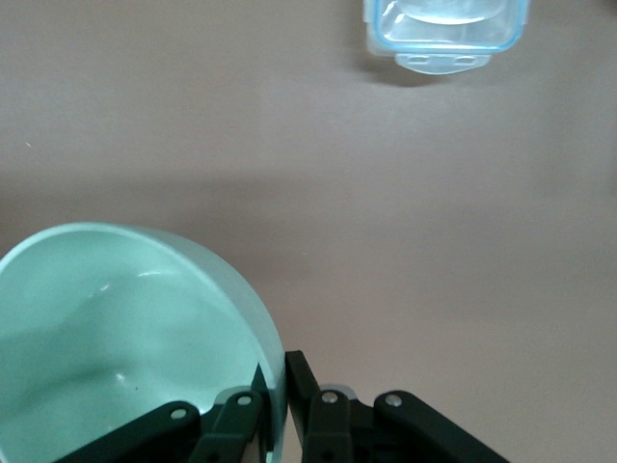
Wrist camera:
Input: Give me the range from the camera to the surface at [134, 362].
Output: It's about 17.9 centimeters away.
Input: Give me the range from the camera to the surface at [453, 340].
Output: It's about 45.8 centimeters away.
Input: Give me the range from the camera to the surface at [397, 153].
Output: It's about 40.6 centimeters away.
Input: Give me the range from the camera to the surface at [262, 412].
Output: It's about 11.5 centimeters away.
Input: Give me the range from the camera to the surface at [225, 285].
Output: It's about 13.4 centimeters away.
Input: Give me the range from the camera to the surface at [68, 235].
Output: It's about 14.1 centimeters away.
